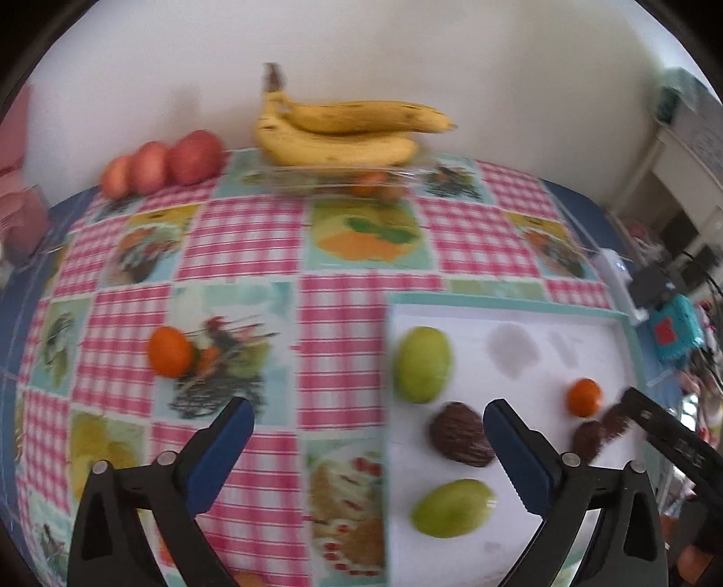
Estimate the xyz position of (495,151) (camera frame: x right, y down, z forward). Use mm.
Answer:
(211, -272, 357)

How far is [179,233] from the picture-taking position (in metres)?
0.238

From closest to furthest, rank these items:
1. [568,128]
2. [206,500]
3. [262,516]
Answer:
1. [206,500]
2. [262,516]
3. [568,128]

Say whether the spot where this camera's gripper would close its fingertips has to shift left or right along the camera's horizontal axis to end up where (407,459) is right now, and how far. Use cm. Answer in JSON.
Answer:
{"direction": "right", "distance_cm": 2.8}

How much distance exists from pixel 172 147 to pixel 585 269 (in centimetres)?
56.2

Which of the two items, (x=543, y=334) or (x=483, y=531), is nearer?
(x=483, y=531)

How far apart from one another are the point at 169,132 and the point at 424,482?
536 mm

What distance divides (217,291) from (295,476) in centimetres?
16.0

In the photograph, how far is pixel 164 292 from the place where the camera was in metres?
0.205

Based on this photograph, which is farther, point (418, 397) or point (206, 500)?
point (418, 397)

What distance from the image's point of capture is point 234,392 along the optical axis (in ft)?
0.589

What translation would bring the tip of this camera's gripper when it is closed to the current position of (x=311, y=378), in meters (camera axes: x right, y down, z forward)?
(-0.038, 0.008, 0.061)

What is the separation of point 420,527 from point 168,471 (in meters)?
0.140

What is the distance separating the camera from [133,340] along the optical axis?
0.602 ft

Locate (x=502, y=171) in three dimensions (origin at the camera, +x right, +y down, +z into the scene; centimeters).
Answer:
(21.8, -23.4, 36.0)

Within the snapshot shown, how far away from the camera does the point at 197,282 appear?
0.213m

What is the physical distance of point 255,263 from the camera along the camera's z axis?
0.226 meters

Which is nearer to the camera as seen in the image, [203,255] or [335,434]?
[335,434]

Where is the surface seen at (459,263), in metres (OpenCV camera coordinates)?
(0.088, -0.050, 0.246)

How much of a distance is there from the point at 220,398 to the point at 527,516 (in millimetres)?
252

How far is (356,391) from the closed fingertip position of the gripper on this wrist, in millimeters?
62

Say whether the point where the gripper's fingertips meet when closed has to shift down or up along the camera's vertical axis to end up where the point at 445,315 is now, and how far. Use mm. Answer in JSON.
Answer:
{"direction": "up", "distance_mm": 36}

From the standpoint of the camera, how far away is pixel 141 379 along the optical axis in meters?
0.170

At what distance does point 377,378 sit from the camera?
0.196m

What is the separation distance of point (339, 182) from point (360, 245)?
6.8 centimetres

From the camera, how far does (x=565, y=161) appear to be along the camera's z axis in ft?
1.154

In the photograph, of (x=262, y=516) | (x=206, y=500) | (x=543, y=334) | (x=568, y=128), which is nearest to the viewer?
(x=206, y=500)
